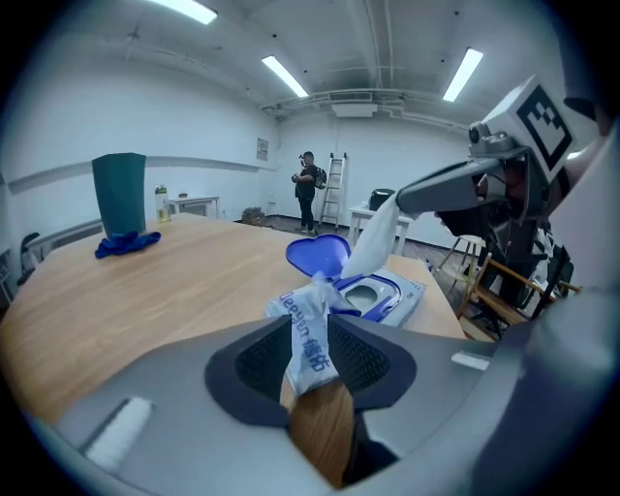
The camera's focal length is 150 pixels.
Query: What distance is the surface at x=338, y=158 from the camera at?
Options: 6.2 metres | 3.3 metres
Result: 3.3 metres
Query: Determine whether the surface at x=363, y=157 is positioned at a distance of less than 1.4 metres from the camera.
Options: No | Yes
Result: No
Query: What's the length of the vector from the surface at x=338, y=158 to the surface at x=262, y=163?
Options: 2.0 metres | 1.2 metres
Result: 2.0 metres
